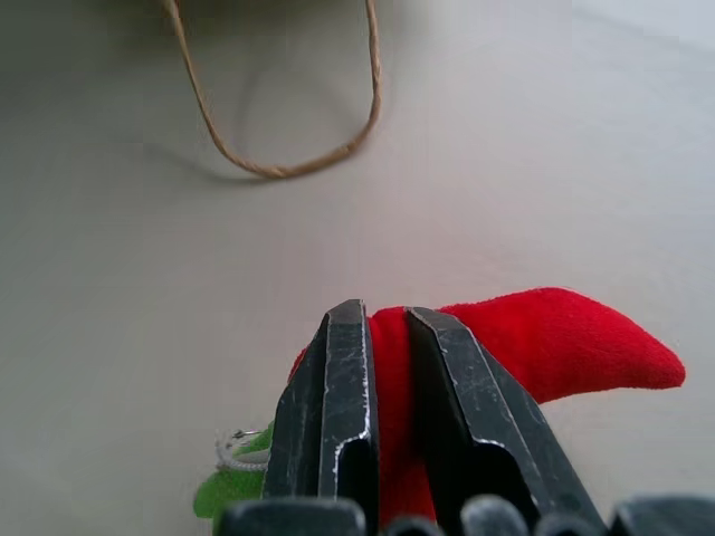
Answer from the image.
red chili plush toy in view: True
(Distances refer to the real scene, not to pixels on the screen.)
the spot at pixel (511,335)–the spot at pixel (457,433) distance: 3.4 cm
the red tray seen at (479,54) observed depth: No red tray in this image
